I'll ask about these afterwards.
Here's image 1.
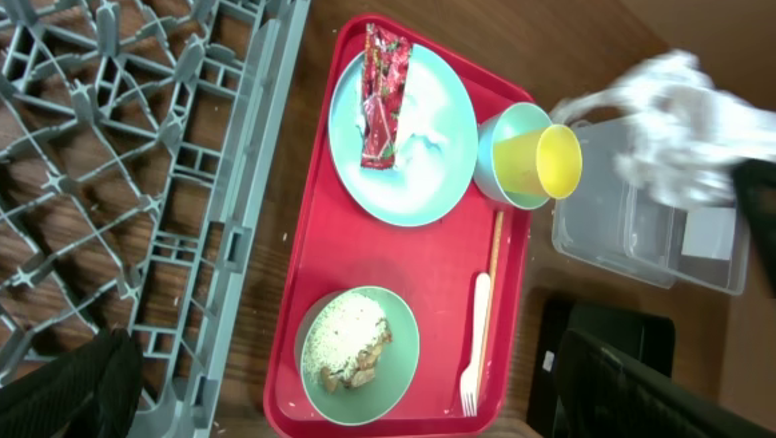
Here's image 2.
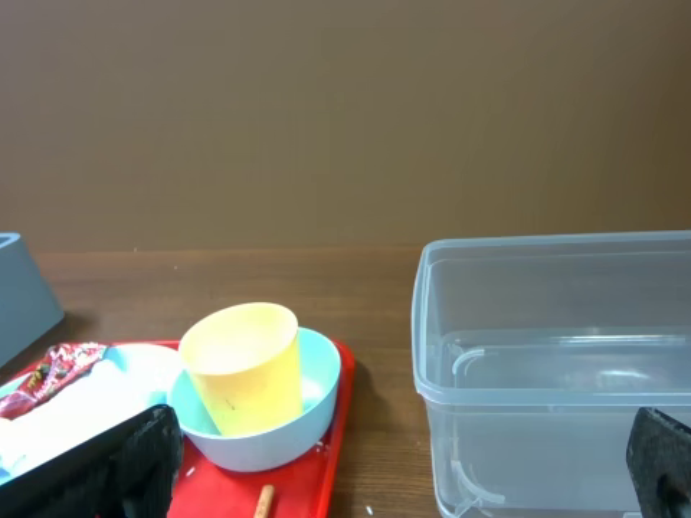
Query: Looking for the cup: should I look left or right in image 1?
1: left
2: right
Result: 2
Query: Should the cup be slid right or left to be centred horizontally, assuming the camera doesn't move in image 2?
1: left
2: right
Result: 2
